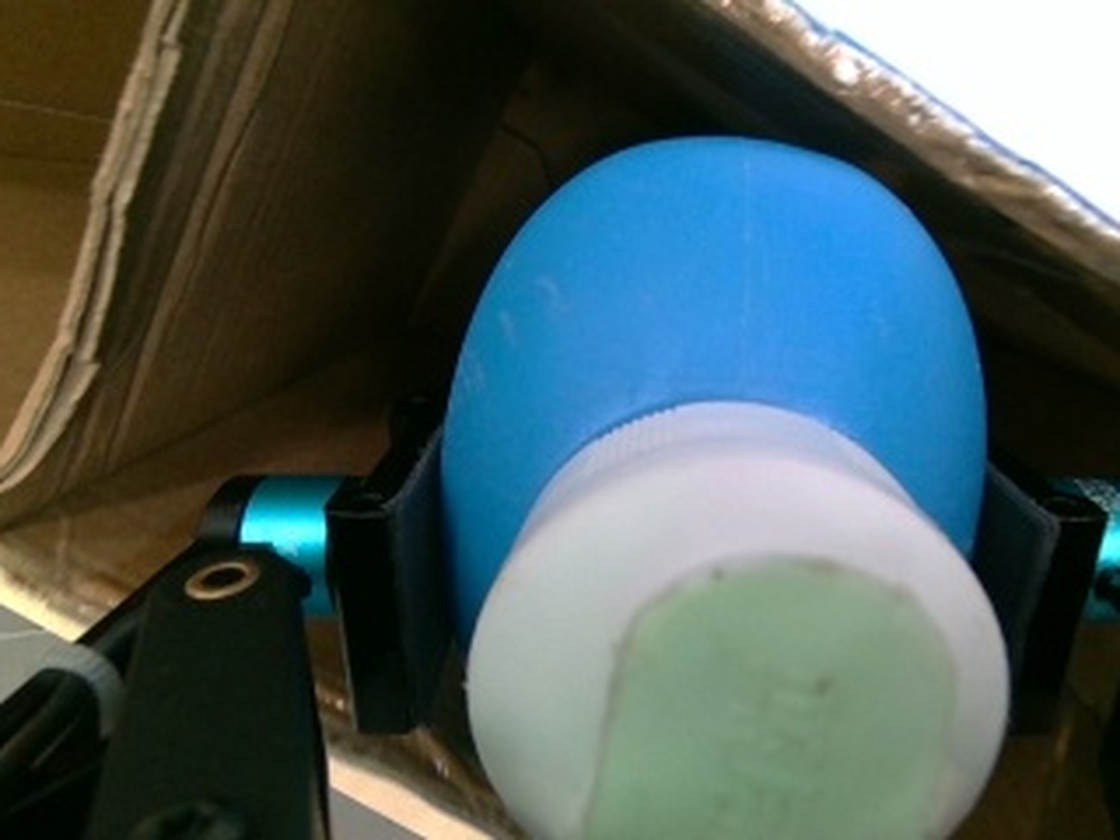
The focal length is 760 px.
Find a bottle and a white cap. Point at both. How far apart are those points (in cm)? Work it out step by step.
Bottle: pixel (796, 316), depth ≈ 7.4 cm
White cap: pixel (701, 526), depth ≈ 5.5 cm
Offset across the image ≈ 2.1 cm
Depth offset = 7.4 - 5.5 = 1.9 cm
Total distance = √(offset across the image² + depth offset²) = √(2.1² + 1.9²) = 2.8 cm
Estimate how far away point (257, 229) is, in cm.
11.8
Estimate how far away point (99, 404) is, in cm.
10.2
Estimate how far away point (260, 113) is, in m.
0.10
